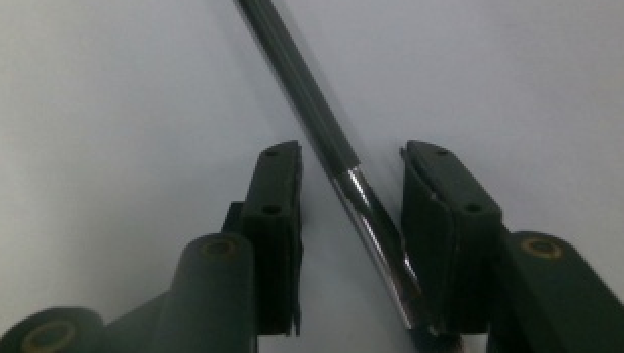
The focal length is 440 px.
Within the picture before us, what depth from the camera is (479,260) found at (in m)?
0.072

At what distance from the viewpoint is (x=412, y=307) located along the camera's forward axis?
0.106 meters

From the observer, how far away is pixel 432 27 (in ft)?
0.363

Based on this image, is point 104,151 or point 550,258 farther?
point 104,151

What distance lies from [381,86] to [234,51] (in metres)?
0.039

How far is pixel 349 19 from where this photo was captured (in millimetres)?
111

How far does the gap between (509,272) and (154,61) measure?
0.095m

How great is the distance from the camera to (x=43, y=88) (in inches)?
4.45

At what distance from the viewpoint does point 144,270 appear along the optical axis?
0.368 feet

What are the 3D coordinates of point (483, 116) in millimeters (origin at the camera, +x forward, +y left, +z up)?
(110, -43, 15)

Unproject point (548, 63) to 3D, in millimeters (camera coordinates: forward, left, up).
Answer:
(110, -60, 29)

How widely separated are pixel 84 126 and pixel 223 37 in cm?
4.3

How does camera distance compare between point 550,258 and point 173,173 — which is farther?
point 173,173

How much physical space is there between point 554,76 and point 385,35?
44mm

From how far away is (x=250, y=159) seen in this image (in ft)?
0.366

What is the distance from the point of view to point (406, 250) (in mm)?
100

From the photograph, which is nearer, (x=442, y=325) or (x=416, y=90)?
(x=442, y=325)

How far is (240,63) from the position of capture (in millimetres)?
112

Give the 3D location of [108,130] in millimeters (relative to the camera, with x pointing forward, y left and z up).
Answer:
(113, 52, 12)

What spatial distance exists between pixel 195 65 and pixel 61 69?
35mm

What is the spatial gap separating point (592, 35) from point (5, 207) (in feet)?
0.514
